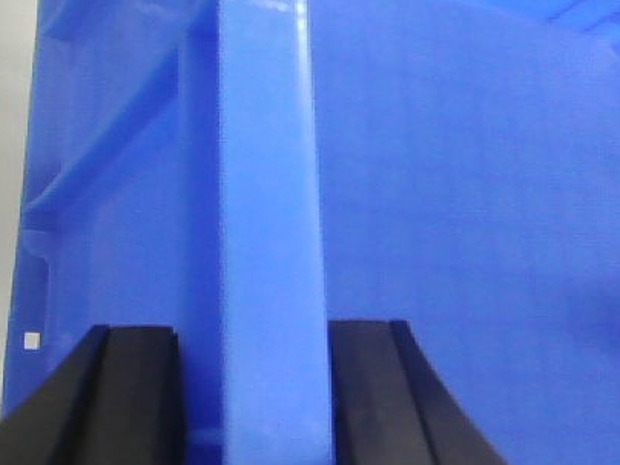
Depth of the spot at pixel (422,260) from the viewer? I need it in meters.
0.322 m

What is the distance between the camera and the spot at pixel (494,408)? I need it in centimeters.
32.2 cm

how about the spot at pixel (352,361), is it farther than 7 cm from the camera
Yes

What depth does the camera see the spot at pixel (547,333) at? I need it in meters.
0.348 m

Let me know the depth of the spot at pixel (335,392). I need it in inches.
3.7 in

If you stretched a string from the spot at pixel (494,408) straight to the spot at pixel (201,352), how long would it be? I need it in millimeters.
245 mm

